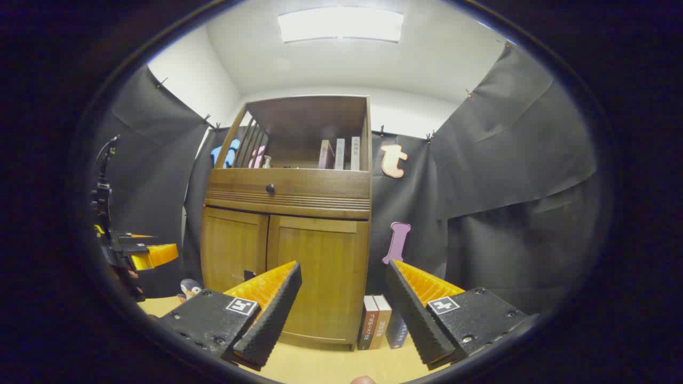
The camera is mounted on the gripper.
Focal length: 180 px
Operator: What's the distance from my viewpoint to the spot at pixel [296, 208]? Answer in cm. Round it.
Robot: It's roughly 45 centimeters from the lens.
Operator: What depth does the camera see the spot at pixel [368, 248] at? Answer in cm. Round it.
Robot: Looks like 43 centimeters.
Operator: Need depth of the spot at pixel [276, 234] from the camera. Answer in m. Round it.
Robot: Its depth is about 0.43 meters.
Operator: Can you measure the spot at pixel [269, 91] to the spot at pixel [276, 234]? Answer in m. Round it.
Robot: My estimate is 2.37 meters.
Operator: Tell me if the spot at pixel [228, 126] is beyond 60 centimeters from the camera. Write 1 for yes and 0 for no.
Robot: 1
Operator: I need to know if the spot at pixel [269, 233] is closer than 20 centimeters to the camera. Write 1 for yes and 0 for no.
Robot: 0
